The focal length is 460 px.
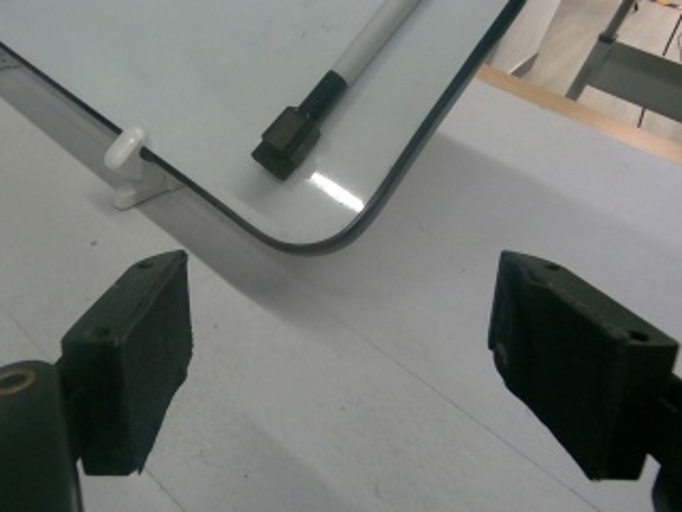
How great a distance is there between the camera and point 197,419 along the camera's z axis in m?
0.160

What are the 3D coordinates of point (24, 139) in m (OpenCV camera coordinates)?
(-0.177, -0.065, 0.243)

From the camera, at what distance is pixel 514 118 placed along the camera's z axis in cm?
37.6

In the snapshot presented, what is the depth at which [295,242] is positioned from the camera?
180mm

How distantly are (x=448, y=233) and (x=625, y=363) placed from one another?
0.625ft

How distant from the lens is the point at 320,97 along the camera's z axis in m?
0.185

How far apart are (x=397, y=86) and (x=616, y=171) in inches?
9.32

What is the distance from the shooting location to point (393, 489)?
0.520ft

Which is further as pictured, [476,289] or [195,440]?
[476,289]

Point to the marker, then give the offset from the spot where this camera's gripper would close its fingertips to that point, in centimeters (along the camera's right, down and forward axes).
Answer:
(329, 86), offset (-0.4, -7.4, 7.3)

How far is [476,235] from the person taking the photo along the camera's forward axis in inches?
10.36

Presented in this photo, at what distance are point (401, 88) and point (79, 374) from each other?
0.158 metres

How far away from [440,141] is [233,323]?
0.681 ft

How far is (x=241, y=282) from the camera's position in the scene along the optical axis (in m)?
0.207

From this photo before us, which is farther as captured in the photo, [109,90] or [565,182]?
[565,182]

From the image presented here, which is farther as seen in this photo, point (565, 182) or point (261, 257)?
point (565, 182)

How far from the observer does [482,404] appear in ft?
0.620

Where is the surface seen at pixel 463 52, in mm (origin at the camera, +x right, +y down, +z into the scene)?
(47, -78, 182)
